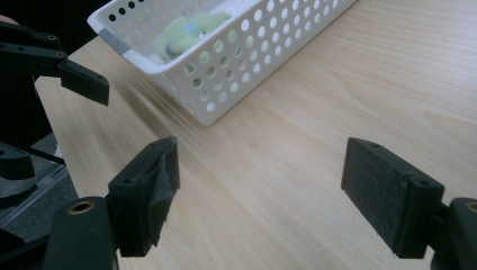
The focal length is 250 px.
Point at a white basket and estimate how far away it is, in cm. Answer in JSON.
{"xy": [209, 78], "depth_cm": 20.6}
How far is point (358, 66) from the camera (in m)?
0.23
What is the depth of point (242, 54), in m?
0.22
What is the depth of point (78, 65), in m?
0.20
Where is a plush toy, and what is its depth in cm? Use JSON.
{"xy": [186, 30], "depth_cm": 26.9}
